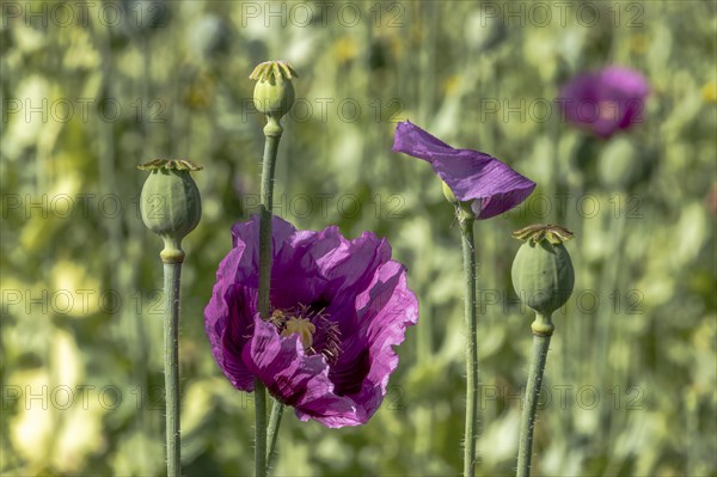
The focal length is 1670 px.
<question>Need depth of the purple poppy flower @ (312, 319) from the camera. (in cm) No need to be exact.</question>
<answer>Around 80 centimetres.</answer>
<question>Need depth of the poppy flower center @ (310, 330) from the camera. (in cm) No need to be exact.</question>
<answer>Around 77 centimetres.</answer>
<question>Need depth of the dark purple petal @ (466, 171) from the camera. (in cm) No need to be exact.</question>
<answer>Around 73 centimetres.</answer>
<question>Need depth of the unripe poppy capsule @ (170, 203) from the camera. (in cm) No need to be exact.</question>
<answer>Around 71 centimetres.</answer>
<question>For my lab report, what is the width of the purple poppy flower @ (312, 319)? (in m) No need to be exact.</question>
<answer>Around 0.09 metres.</answer>
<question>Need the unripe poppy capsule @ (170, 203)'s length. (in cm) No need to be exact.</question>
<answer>Around 4 centimetres.</answer>
